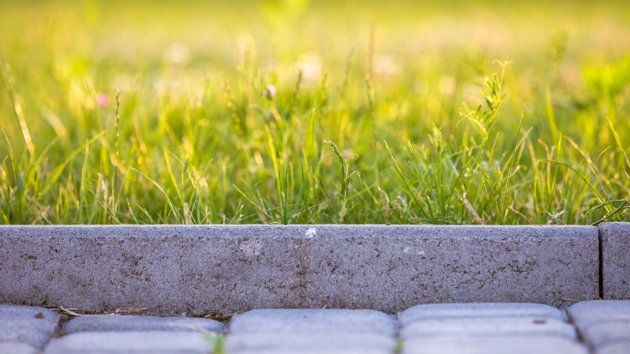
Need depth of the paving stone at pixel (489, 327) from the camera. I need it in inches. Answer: 26.2 inches.
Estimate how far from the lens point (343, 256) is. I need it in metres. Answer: 0.753 metres.
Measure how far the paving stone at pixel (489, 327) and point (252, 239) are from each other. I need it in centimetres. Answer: 31.1 centimetres.
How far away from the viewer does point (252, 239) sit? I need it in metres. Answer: 0.753 metres.
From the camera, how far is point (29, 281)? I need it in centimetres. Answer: 75.7 centimetres.
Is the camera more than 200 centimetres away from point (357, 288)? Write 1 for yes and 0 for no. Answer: 0
